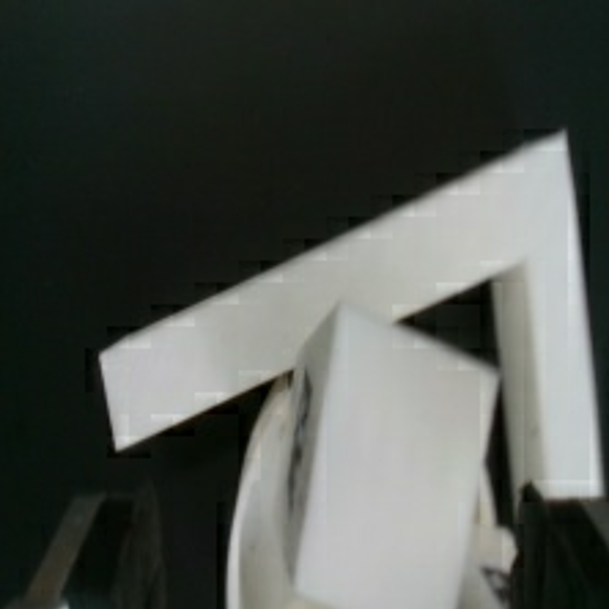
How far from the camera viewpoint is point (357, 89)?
0.176 metres

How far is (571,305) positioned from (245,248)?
12.3cm

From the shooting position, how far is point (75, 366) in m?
0.179

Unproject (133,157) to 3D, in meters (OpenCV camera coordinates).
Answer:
(-0.069, -0.033, 0.175)

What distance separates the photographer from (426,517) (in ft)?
0.292

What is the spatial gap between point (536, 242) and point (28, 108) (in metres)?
0.194

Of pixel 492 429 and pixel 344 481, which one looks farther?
pixel 492 429

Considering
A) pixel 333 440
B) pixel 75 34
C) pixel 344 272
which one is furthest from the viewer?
pixel 75 34

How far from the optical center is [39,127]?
0.173 meters

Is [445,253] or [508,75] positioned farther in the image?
[508,75]

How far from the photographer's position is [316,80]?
0.175 metres

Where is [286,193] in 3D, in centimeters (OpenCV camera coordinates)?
(-0.7, -2.6, 17.8)

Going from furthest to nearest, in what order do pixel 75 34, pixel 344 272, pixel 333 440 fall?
pixel 75 34, pixel 344 272, pixel 333 440

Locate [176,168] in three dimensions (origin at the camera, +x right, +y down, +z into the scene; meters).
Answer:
(-0.052, -0.031, 0.176)

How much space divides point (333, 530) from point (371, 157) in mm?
111

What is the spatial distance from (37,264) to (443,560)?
16.6 centimetres

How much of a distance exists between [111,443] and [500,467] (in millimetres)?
166

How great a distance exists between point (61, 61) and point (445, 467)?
0.544ft

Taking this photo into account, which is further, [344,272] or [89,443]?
[89,443]

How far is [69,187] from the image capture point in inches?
6.87

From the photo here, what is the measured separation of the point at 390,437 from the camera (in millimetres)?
87

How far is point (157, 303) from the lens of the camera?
0.179 meters

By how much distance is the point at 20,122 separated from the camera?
0.172 m
